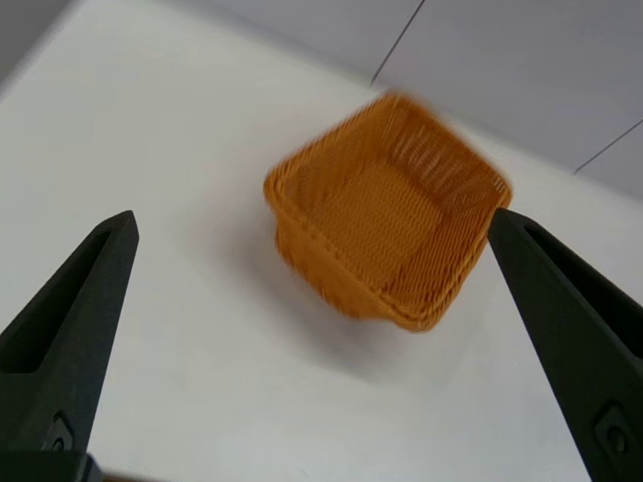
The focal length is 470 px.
<question>Is the basket seen at [388, 208] nearer the camera than point [363, 368], or is it the reverse?</question>
<answer>Point [363, 368]</answer>
<question>is point [630, 52] closer than 0.4 m to the camera
Return a boolean.</question>
<answer>False</answer>
<question>Is point [93, 59] nearer than 0.7 m to the camera or not? Return a boolean.</question>
<answer>True</answer>
<question>Measure the straight-line distance from the basket seen at [388, 208] to point [93, 59]. In m, please.</question>
<answer>0.368 m</answer>
<question>What's the depth of point [154, 156] in this frame, in m?</question>
<answer>0.456 m</answer>
<question>For the log: distance between point [154, 156] and point [630, 52], in m?</question>
<answer>0.637 m</answer>
